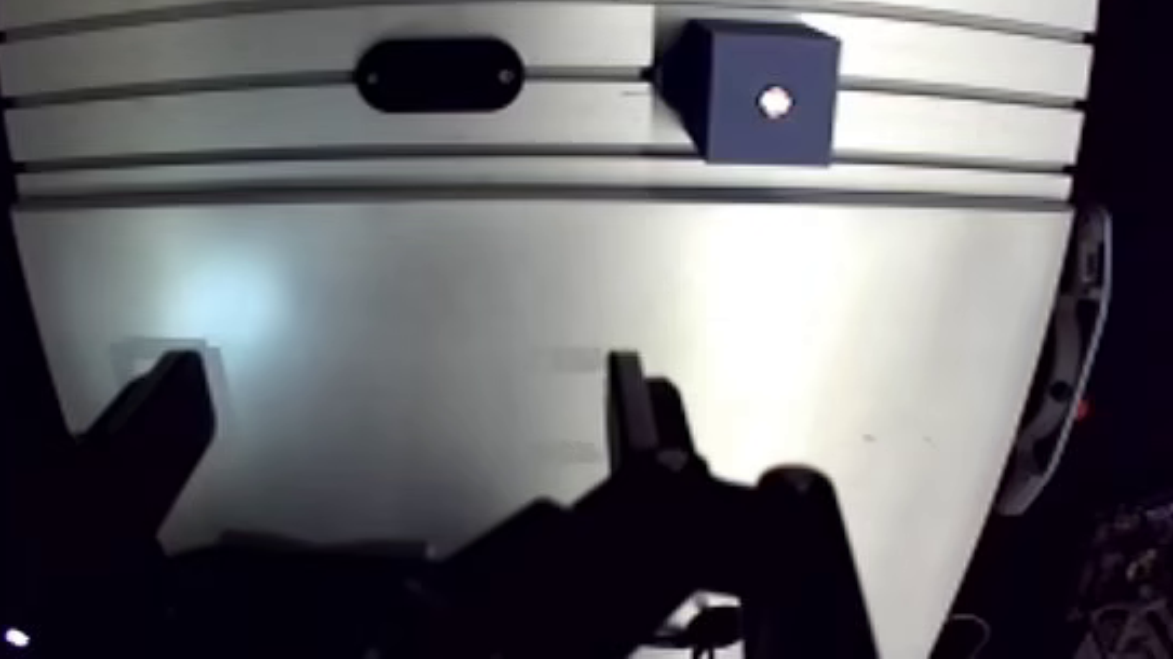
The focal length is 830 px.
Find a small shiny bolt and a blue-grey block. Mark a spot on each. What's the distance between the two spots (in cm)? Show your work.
Small shiny bolt: pixel (774, 102), depth: about 44.1 cm
Blue-grey block: pixel (733, 59), depth: about 43.3 cm
Difference across the image: about 3.3 cm
Depth difference = 44.1 - 43.3 = 0.8 cm
Straight-line distance = sqrt(difference across the image^2 + depth difference^2) = sqrt(3.3^2 + 0.8^2) = 3.4 cm
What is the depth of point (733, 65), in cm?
43.5
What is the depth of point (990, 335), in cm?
57.0
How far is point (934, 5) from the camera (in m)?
0.482
